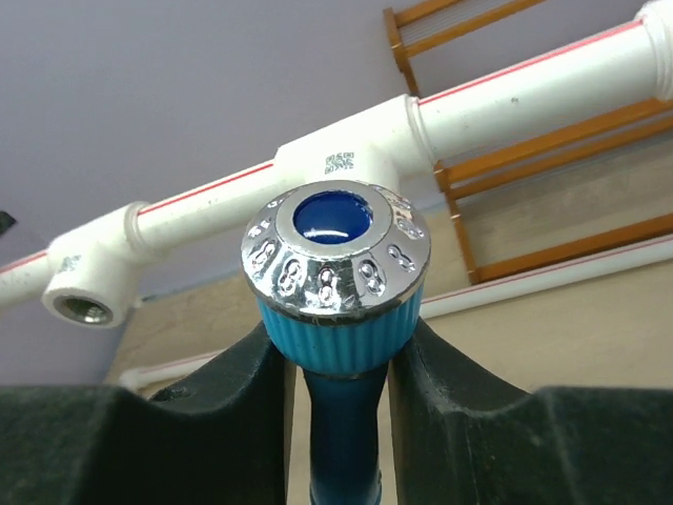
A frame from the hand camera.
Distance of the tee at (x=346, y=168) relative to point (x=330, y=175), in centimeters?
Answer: 0.6 cm
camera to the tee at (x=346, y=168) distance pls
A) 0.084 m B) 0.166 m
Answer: B) 0.166 m
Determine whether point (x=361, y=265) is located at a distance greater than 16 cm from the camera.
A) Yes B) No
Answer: B) No
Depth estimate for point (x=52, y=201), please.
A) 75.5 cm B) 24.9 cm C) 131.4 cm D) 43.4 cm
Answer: A) 75.5 cm
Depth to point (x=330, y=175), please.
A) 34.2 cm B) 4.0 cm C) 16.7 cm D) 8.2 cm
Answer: C) 16.7 cm
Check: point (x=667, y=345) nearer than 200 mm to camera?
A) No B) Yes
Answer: A) No
